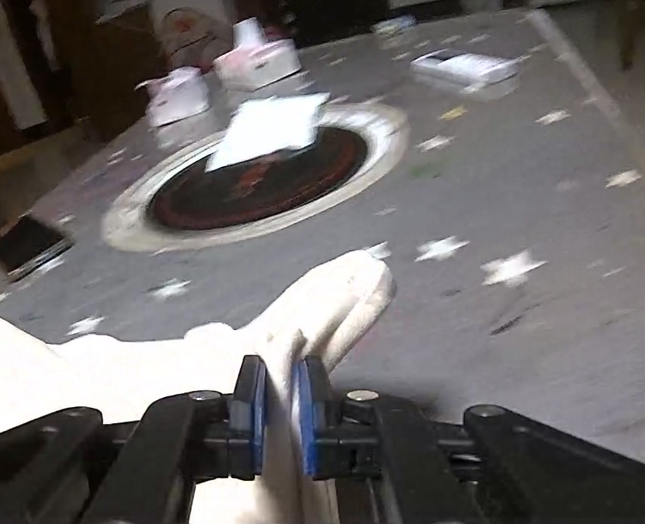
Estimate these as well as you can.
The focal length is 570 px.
**Question:** Looking at this photo, would you say the surface at 138,329 is nearer to the camera than the surface at 608,258?
[A] Yes [B] No
**Answer:** B

**Question:** Looking at this photo, would you say the surface at 439,45 is nearer to the camera than the surface at 480,221?
[A] No [B] Yes
**Answer:** A

**Question:** Looking at this photo, would you say the surface at 512,325 is nearer to the camera than the surface at 445,186?
[A] Yes [B] No
**Answer:** A

**Question:** what depth is the surface at 79,48 at
[A] 725.2cm [B] 357.7cm [C] 1470.1cm
**Answer:** B

**Question:** Based on this photo, what's the distance between the surface at 512,325 and the surface at 439,45?
[A] 66.8cm [B] 38.7cm
**Answer:** A

**Question:** I'm wondering how far the surface at 445,186 is from the surface at 138,329.
[A] 39.8cm [B] 15.2cm [C] 24.6cm
**Answer:** C

